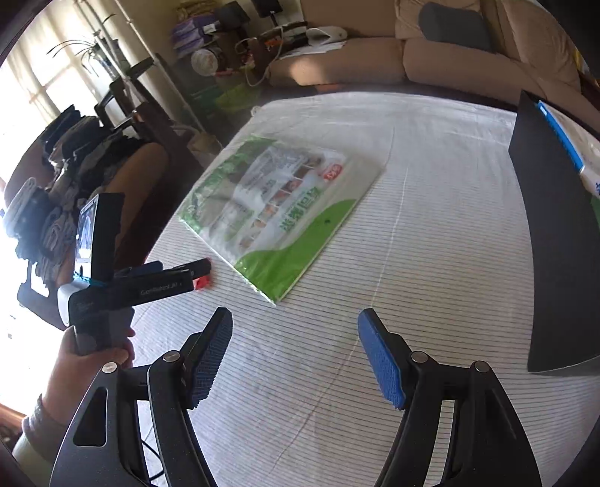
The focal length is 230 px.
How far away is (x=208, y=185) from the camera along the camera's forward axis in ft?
1.232

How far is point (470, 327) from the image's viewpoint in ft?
0.502

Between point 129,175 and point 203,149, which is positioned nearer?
point 129,175

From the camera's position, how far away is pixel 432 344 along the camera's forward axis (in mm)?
161

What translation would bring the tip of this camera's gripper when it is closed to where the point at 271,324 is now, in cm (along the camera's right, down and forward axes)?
(-2.4, 4.0, 9.2)

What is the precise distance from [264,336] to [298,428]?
0.098 m

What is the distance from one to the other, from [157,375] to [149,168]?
867 mm

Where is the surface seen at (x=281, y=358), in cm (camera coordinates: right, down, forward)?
(-1.2, 10.4, 20.0)

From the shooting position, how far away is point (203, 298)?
0.265 m

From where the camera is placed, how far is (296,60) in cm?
75.0

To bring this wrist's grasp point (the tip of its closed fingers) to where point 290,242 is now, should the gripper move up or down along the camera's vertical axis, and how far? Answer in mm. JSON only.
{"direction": "up", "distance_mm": 42}

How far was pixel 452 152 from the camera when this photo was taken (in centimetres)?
25.5

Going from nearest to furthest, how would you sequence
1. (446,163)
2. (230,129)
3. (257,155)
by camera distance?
(446,163) → (257,155) → (230,129)

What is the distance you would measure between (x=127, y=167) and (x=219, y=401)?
840mm

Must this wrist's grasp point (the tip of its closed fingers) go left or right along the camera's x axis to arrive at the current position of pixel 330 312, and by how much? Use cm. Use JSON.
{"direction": "right", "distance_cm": 3.3}

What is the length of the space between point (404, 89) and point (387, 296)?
868mm

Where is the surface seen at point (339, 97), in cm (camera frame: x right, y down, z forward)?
(9.3, -31.2, 39.8)

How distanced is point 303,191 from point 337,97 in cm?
28.1

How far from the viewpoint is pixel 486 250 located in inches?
7.06

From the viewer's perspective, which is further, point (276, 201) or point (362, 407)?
point (276, 201)

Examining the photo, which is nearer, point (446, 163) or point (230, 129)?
point (446, 163)

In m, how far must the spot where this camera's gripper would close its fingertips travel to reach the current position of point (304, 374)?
0.096

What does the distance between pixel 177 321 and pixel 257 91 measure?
1198mm

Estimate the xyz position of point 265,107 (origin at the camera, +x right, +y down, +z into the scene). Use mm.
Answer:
(-71, -342, 481)

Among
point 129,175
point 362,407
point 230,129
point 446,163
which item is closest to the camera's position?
point 362,407

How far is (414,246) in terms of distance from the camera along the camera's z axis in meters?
0.213

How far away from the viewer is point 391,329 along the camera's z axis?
0.182 metres
